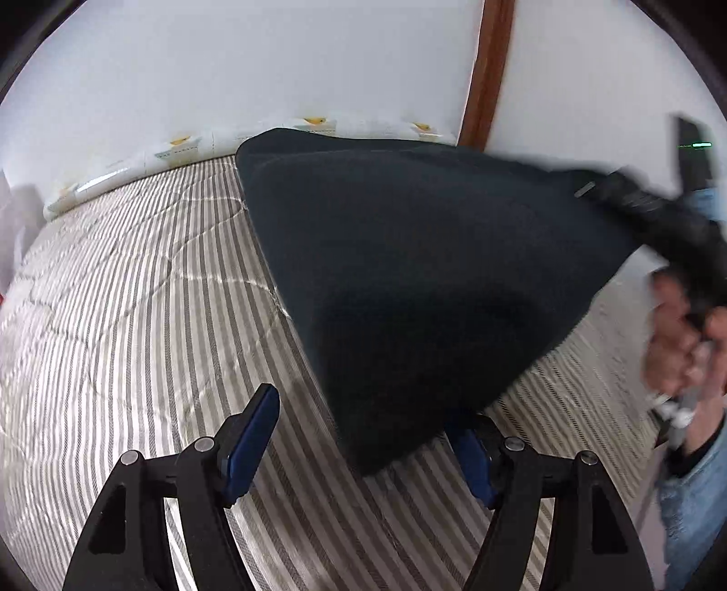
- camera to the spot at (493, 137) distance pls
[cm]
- Approximately 56.5 cm
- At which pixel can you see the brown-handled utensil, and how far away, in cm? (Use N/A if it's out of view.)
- N/A
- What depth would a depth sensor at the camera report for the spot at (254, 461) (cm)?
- Approximately 7.6 cm
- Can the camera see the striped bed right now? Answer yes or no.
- Yes
